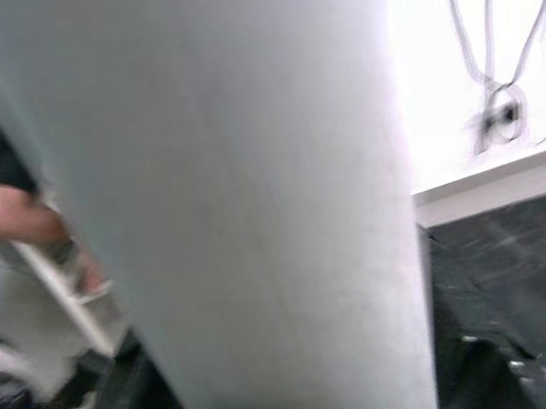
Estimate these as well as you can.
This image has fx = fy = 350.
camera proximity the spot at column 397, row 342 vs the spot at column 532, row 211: the spot at column 397, row 342
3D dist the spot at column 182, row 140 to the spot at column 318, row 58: 0.8 inches
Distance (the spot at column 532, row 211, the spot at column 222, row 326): 10.6 inches
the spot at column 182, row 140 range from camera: 1.7 inches
